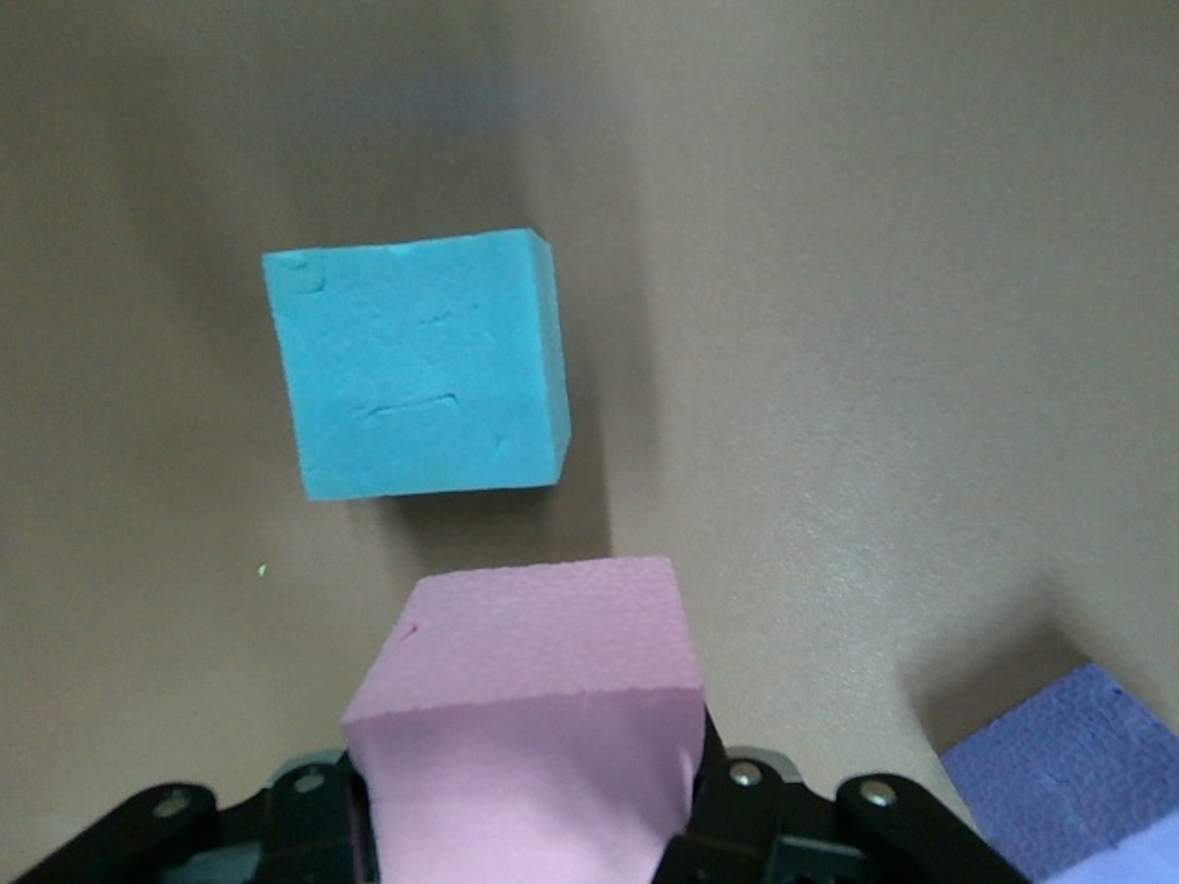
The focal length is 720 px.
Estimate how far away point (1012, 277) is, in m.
0.205
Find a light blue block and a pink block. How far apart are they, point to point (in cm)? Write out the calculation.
Light blue block: at (424, 360), depth ≈ 16.3 cm
Pink block: at (525, 713), depth ≈ 11.7 cm
Difference in the image plane ≈ 6.9 cm
Depth difference = 16.3 − 11.7 = 4.6 cm
Straight-line distance = √(difference in the image plane² + depth difference²) = √(6.9² + 4.6²) = 8.3 cm
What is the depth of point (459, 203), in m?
0.211
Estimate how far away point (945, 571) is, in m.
0.224
